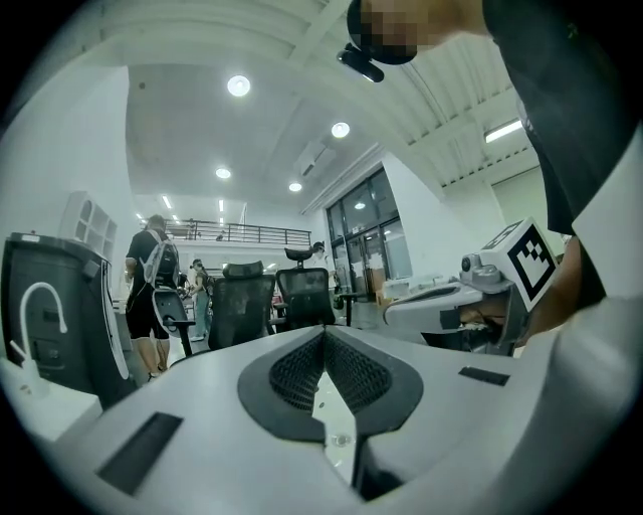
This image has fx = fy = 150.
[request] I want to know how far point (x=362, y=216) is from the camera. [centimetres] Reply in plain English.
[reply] Measured from the camera, point (x=362, y=216) is 621.5 cm away.
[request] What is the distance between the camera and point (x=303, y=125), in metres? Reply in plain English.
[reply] Relative to the camera, point (x=303, y=125) sits at a depth of 4.157 m.
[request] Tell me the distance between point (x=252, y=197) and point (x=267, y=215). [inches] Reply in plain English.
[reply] As the crow flies, point (x=252, y=197) to point (x=267, y=215) is 48.9 in.
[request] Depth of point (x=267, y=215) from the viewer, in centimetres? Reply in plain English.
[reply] Point (x=267, y=215) has a depth from the camera of 767.1 cm.
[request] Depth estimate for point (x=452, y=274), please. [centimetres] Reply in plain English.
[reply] The distance from the camera to point (x=452, y=274) is 306.0 cm.
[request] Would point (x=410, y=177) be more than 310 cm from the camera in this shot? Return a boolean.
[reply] true
